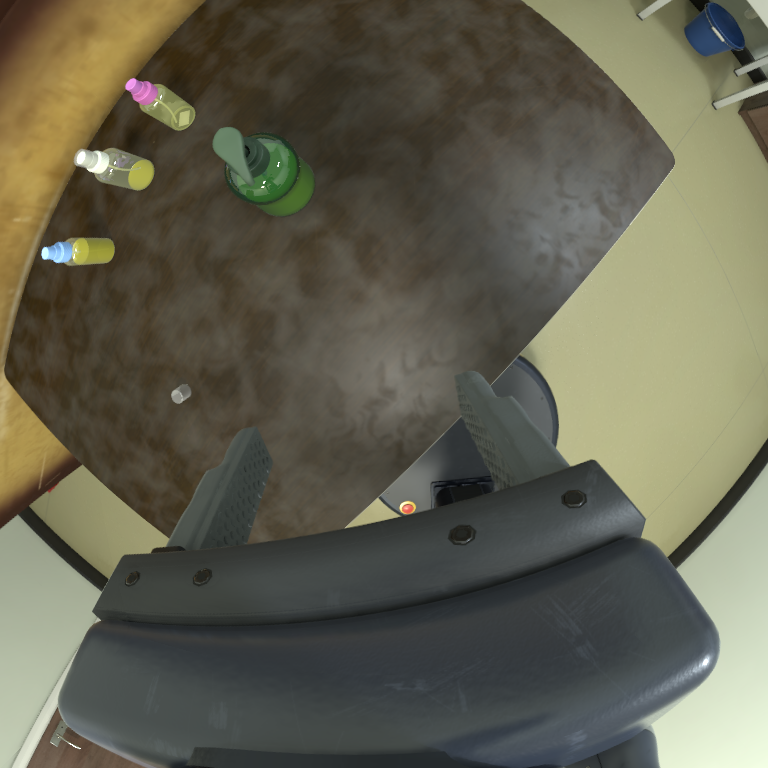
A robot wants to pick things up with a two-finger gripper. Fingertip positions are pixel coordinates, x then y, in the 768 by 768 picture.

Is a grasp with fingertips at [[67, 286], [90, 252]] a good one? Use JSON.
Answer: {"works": false, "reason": "misses"}

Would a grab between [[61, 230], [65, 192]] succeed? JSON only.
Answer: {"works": false, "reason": "misses"}

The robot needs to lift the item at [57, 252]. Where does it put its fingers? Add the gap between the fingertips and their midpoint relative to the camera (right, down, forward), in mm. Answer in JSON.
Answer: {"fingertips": [[64, 271], [67, 232]], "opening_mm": 43, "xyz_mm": [-341, -142, 276]}

